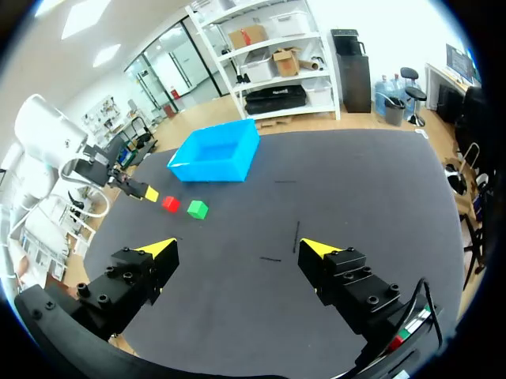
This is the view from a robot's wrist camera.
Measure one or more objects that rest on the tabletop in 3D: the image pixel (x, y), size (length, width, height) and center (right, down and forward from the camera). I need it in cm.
- green cube: [198, 209], [3.3, 3.2, 2.7], [-12.0, 5.0, 35.8] cm

